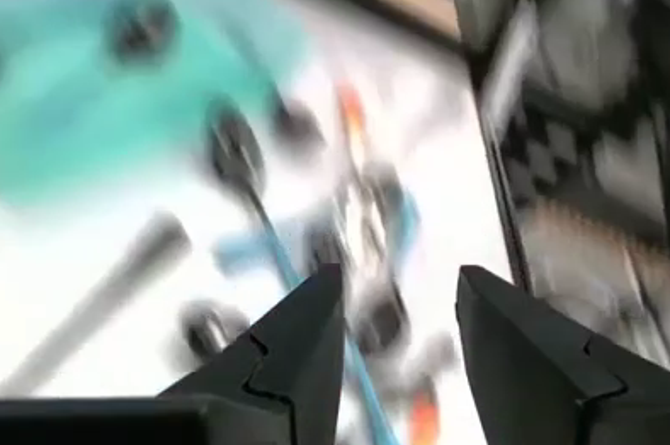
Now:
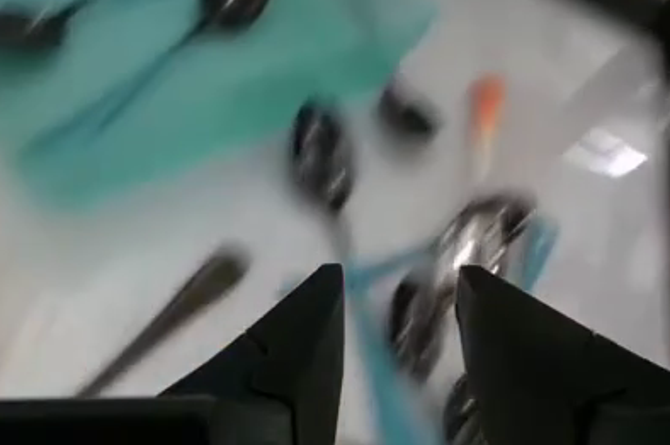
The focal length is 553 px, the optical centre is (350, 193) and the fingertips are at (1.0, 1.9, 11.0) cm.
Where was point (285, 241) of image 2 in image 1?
[210, 212]
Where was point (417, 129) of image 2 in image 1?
[303, 129]
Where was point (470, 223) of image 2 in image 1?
[356, 202]
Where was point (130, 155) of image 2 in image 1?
[71, 150]
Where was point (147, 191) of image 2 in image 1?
[89, 177]
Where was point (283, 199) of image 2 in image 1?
[203, 181]
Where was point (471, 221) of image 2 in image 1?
[358, 200]
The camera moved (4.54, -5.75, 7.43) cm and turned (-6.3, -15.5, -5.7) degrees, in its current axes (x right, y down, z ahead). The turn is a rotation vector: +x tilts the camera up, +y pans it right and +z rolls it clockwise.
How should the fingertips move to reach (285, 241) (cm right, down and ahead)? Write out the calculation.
Match in image 1: (210, 212)
Lens distortion: small
With the camera's turn undone = (210, 212) rotated by (6.3, 15.5, 5.7) degrees = (364, 145)
Disparity in y = 145 - 241 = -96 px
Pixels from centre = 145 - 193 = -48 px
Depth = (focal length × move down - pixels from centre × move ahead) / disparity = (553 × (-5.75) - (-48) × 7.43) / (-96) = (-3179.75 - (-356.64)) / (-96) = -2823.11 / (-96) = 29.4 cm
Right of the camera = (x - centre x) × depth / focal length = (285 - 350) × 29.4 / 553 = -3.5 cm
Down from the camera = (y - centre y) × depth / focal length = (241 - 193) × 29.4 / 553 = 2.6 cm
Offset = (right, down, depth) - fingertips = (-3.5, 2.6, 29.4) - (1.0, 1.9, 11.0) = (-4.5, 0.7, 18.4) cm
Between the fingers? no
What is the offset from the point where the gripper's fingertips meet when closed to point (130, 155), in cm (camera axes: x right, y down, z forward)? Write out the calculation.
Match in image 1: (71, 150)
Lens distortion: small
With the camera's turn undone = (71, 150) rotated by (6.3, 15.5, 5.7) degrees = (245, 76)
Disparity in x = 245 - 130 = 115 px
Pixels from centre = 245 - 350 = -105 px
Depth = (focal length × move right - pixels from centre × move ahead) / disparity = (553 × 4.54 - (-105) × 7.43) / 115 = (2510.62 - (-780.15)) / 115 = 3290.77 / 115 = 28.6 cm
Right of the camera = (x - centre x) × depth / focal length = (130 - 350) × 28.6 / 553 = -11.4 cm
Down from the camera = (y - centre y) × depth / focal length = (155 - 193) × 28.6 / 553 = -2.0 cm
Offset = (right, down, depth) - fingertips = (-11.4, -2.0, 28.6) - (1.0, 1.9, 11.0) = (-12.4, -3.9, 17.6) cm
Between the fingers? no
